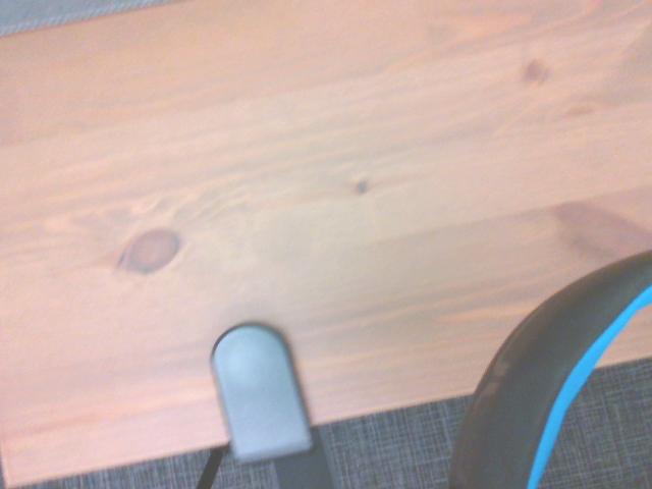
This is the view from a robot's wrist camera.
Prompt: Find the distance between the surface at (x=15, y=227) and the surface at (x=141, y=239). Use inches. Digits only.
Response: 2.6

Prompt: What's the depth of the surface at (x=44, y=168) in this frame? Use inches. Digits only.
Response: 12.9

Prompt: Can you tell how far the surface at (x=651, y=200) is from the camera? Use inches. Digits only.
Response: 12.7

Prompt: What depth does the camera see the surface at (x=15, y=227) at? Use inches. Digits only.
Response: 12.7

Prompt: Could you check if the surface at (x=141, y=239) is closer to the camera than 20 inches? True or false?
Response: True

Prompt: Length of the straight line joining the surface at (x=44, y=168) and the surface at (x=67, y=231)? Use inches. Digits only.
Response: 1.4

